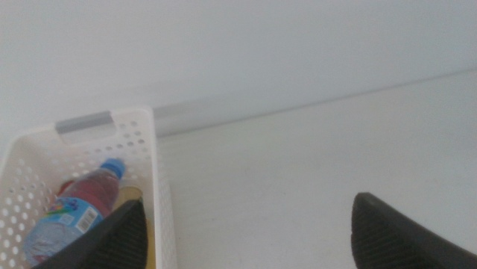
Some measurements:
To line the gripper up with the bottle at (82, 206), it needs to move 17.7 cm left.
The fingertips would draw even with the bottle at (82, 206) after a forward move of 22.3 cm.
